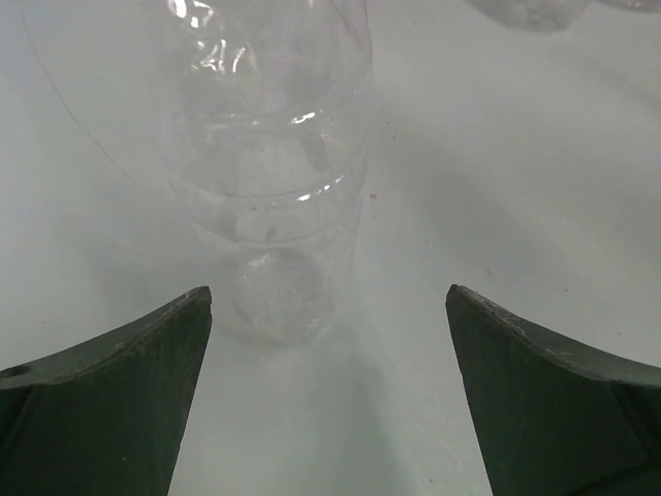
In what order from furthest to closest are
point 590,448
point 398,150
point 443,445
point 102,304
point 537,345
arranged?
point 398,150 > point 102,304 > point 443,445 > point 537,345 > point 590,448

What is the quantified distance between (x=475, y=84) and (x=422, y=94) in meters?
0.047

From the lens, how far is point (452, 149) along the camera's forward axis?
0.944ft

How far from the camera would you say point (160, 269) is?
0.232 m

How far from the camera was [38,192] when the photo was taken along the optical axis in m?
0.261

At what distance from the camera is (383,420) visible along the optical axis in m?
0.192

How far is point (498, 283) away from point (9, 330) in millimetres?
267

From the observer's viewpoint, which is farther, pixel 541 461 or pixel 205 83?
pixel 205 83

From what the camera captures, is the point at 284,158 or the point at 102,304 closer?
the point at 102,304

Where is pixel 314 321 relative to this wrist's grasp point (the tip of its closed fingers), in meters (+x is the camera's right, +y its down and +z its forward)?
(-0.009, 0.020, 0.068)

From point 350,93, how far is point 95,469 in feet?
0.982

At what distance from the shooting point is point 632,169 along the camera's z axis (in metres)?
0.281

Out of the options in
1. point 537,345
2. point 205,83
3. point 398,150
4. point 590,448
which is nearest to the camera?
point 590,448

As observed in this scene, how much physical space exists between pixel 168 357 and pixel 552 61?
0.385 m

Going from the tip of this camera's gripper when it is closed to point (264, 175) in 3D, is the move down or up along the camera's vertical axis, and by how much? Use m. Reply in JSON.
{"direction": "up", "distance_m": 0.069}

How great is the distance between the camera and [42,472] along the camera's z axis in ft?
0.219

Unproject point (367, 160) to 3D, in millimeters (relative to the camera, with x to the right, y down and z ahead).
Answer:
(23, -63, 281)

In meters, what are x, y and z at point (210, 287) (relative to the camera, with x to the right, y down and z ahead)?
(-0.070, 0.021, 0.227)

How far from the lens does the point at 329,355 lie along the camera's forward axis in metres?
0.207

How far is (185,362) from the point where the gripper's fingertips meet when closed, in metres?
0.053

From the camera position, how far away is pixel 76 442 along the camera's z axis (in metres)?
0.073

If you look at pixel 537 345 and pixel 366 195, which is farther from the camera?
pixel 366 195

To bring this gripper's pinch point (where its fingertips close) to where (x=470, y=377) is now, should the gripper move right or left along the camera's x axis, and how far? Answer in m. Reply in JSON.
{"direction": "right", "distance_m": 0.045}

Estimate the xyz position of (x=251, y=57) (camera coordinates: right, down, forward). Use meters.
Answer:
(-0.070, -0.165, 0.342)

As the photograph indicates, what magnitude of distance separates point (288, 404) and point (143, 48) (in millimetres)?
328

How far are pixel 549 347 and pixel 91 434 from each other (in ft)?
0.324

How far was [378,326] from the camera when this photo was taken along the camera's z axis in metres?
0.216
